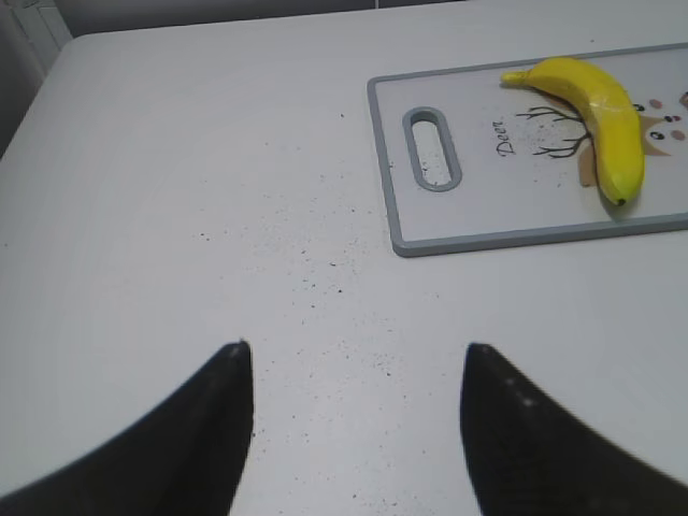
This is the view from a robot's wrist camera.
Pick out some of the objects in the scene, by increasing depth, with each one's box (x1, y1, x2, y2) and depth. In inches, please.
- yellow banana: [501, 57, 644, 205]; 17.3 in
- gray cutting board: [368, 44, 688, 257]; 17.8 in

